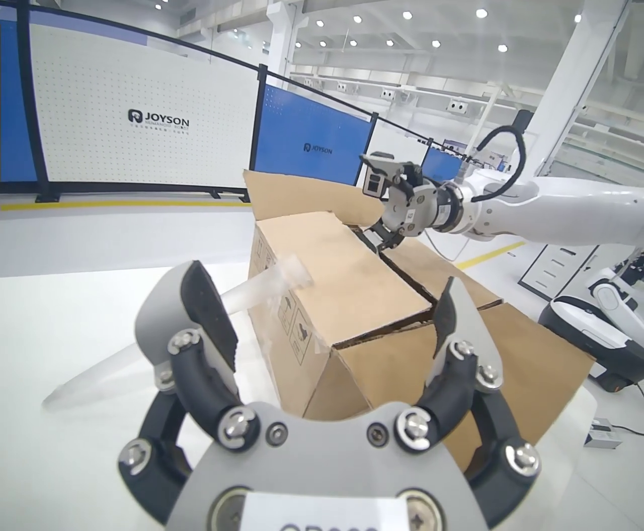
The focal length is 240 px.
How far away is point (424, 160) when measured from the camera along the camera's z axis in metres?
3.616

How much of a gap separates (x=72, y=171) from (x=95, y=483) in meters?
2.211

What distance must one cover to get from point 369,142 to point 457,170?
7.383ft

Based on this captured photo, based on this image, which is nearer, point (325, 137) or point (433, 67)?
point (325, 137)

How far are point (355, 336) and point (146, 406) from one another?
0.253m

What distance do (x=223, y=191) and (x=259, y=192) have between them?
7.004 ft

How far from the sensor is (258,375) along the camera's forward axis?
0.325 meters

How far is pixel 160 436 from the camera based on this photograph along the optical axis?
66 mm

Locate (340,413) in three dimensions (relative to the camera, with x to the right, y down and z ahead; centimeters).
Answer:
(1.2, 12.3, 19.6)

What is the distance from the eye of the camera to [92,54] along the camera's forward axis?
4.215 ft

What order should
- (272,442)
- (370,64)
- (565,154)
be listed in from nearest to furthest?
(272,442) → (565,154) → (370,64)

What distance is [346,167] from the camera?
9.630 feet

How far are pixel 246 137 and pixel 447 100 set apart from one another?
5187mm

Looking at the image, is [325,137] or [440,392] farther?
[325,137]

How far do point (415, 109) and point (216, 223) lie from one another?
5816mm

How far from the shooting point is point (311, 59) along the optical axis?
6.287 meters

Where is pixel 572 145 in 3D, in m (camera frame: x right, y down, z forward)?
(5.089, -2.484, 4.517)

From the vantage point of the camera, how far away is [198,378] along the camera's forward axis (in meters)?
0.069

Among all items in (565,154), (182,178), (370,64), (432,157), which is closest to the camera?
(182,178)

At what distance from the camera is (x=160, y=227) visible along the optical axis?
161.4 centimetres

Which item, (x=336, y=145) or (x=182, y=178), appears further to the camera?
(x=336, y=145)

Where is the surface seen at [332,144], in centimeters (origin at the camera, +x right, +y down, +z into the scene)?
(6.5, -135.0, 264.6)

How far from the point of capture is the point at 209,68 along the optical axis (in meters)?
1.683
